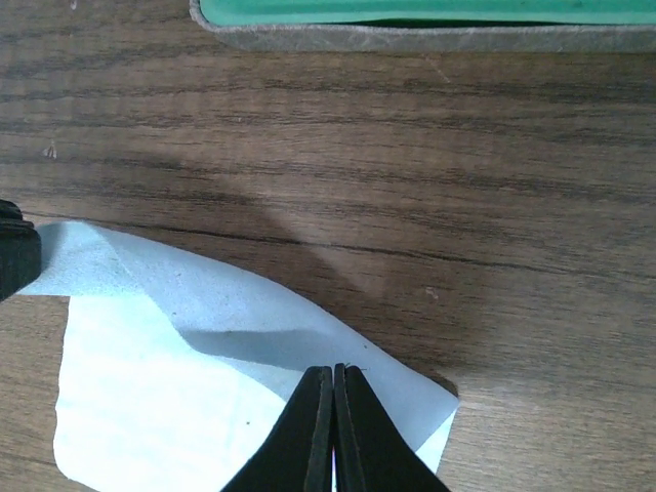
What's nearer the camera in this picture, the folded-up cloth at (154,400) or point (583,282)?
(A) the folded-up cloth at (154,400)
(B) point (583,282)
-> B
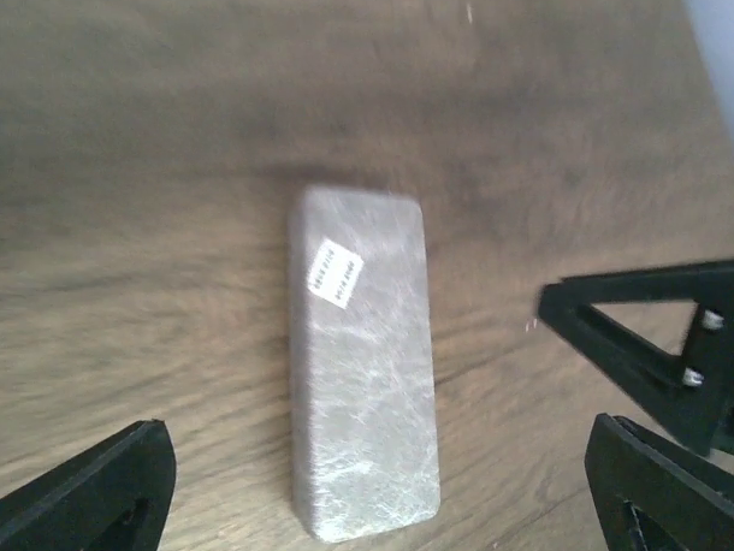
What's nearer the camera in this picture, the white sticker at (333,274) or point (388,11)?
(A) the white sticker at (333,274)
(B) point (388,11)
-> A
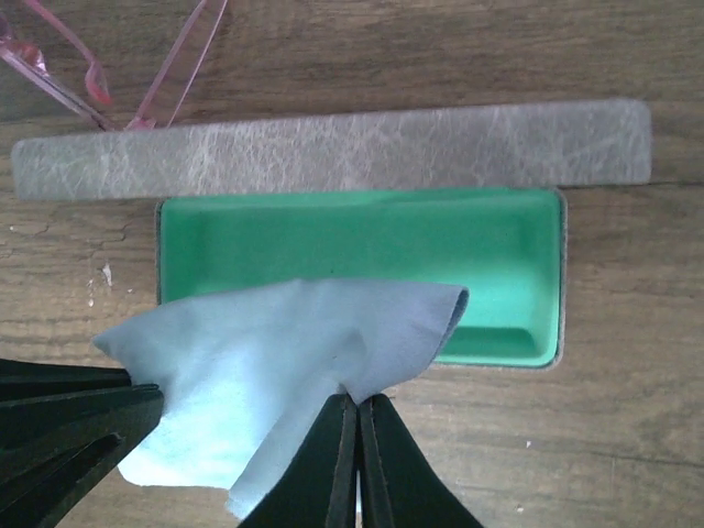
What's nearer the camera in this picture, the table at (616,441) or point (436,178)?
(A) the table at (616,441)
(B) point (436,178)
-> B
